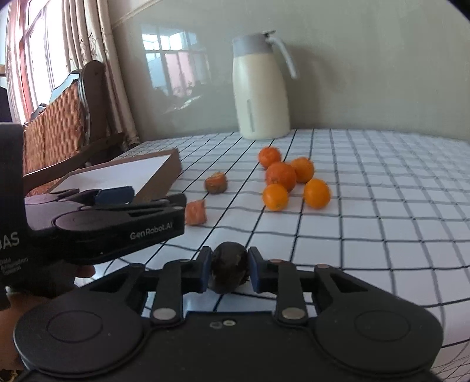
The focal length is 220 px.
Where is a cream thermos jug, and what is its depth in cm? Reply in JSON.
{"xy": [260, 93], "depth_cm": 46.2}
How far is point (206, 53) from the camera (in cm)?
57.2
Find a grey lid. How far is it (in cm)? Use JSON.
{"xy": [250, 44], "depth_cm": 41.2}
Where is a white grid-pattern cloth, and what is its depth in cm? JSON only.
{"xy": [394, 226], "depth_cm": 19.1}
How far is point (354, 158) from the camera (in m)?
0.354
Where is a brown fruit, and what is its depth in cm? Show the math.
Position in the image: (216, 183)
Edge pixels: (204, 183), (227, 183)
Size in pixels = 227 - 204 = 23 px
Real size: about 3.4 cm
Distance = focal length * real size / size in pixels = 220 * 3.4 / 23 = 32.5 cm
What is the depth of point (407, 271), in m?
0.139
